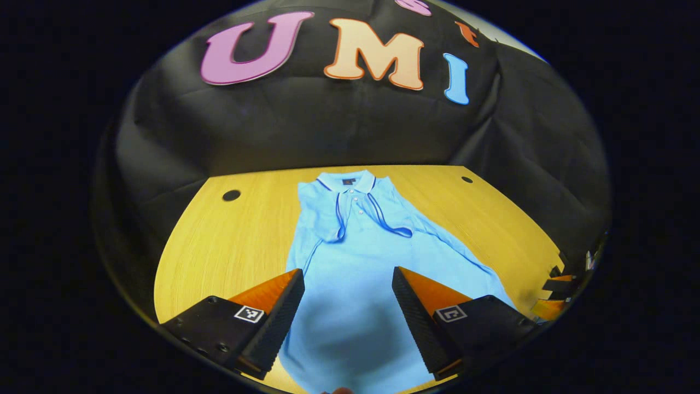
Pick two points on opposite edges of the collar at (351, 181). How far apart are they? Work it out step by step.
Physical span ≈ 14.3 cm
Opposite edges: (319, 181), (374, 181)
Apparent span = 374 - 319 = 55 px
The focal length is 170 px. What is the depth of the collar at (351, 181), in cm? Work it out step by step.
Distance from the camera = focal length * physical span / apparent span = 170 * 14.3 / 55 = 44.2 cm
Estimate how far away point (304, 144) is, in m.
0.47
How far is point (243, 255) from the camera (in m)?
0.24
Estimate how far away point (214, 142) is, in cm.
37.3
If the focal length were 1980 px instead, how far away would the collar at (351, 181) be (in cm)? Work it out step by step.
Distance from the camera = focal length * physical span / apparent span = 1980 * 14.3 / 55 = 514.8 cm
